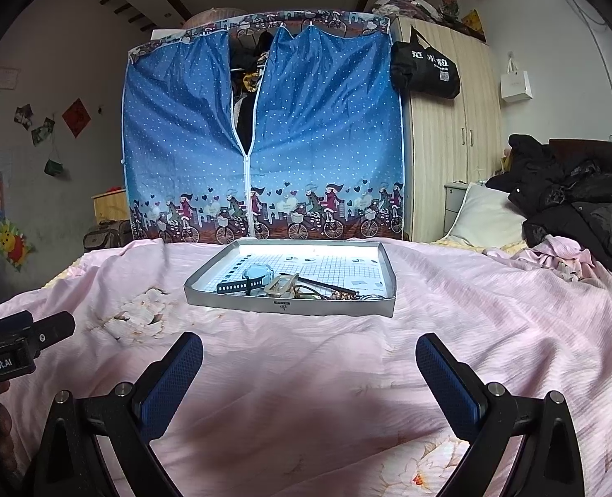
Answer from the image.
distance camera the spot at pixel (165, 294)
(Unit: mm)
roughly 419 mm
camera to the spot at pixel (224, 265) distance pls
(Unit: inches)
roughly 22 in
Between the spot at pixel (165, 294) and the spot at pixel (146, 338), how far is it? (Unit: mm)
roughly 136 mm
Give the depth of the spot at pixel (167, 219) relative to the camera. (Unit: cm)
roughly 121 cm
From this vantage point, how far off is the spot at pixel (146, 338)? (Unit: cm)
roughly 29 cm
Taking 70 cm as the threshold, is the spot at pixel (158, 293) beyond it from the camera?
no
